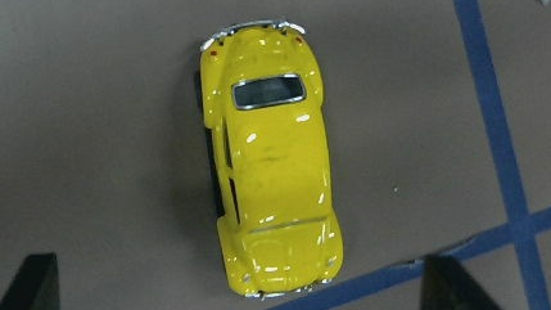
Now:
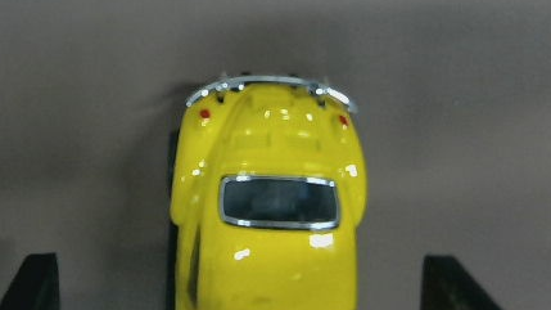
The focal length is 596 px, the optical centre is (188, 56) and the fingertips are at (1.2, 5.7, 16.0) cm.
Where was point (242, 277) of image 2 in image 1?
[255, 138]
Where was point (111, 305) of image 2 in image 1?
[177, 195]
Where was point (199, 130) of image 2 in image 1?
[212, 63]
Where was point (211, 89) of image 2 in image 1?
[214, 38]
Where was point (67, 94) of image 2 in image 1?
[122, 63]
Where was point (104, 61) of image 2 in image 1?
[142, 36]
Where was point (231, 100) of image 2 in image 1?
[228, 42]
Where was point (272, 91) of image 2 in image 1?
[252, 31]
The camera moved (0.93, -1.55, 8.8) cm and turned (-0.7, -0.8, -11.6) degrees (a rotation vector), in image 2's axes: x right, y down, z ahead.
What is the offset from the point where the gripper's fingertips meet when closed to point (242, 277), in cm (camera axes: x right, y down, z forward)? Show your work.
Same point in image 1: (255, 138)
Lens distortion: small
Corrected for the turn = (255, 138) rotated by (0.7, 0.8, 11.6) degrees = (246, 143)
Disparity in y = 143 - 277 = -134 px
Pixels from centre = 143 - 56 = 87 px
Depth = (focal length · move down - pixels from centre · move ahead) / disparity = (596 · (-1.55) - 87 · 8.8) / (-134) = (-923.8 - 765.6) / (-134) = -1689.4 / (-134) = 12.6 cm
Right of the camera = (x - centre x) · depth / focal length = (242 - 188) · 12.6 / 596 = 1.1 cm
Down from the camera = (y - centre y) · depth / focal length = (277 - 56) · 12.6 / 596 = 4.7 cm
Offset = (right, down, depth) - fingertips = (1.1, 4.7, 12.6) - (1.2, 5.7, 16.0) = (-0.1, -1.0, -3.4) cm
Between the fingers? maybe
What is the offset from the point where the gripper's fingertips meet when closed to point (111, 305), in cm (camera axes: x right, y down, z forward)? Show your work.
Same point in image 1: (177, 195)
Lens distortion: small
Corrected for the turn = (177, 195) rotated by (0.7, 0.8, 11.6) degrees = (158, 183)
Disparity in y = 183 - 305 = -122 px
Pixels from centre = 183 - 56 = 127 px
Depth = (focal length · move down - pixels from centre · move ahead) / disparity = (596 · (-1.55) - 127 · 8.8) / (-122) = (-923.8 - 1117.6) / (-122) = -2041.4 / (-122) = 16.7 cm
Right of the camera = (x - centre x) · depth / focal length = (111 - 188) · 16.7 / 596 = -2.2 cm
Down from the camera = (y - centre y) · depth / focal length = (305 - 56) · 16.7 / 596 = 7.0 cm
Offset = (right, down, depth) - fingertips = (-2.2, 7.0, 16.7) - (1.2, 5.7, 16.0) = (-3.4, 1.3, 0.7) cm
Between the fingers? maybe
